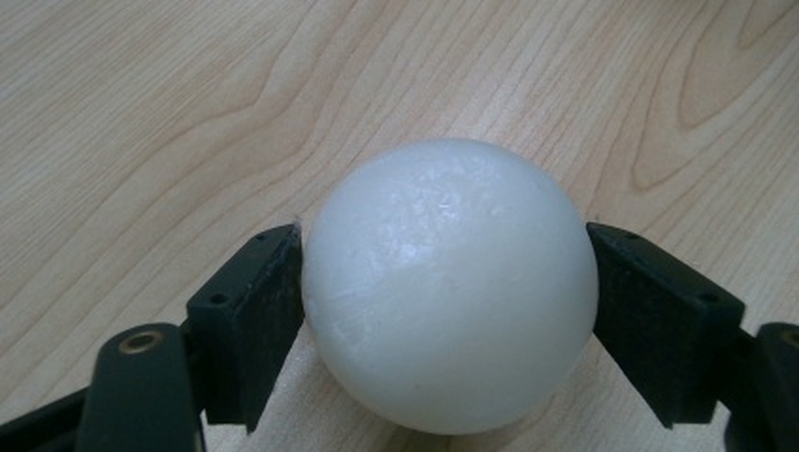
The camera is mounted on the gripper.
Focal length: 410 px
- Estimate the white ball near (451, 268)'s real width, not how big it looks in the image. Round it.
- I'd estimate 6 cm.
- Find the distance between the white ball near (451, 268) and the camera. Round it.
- Looks like 7 cm.
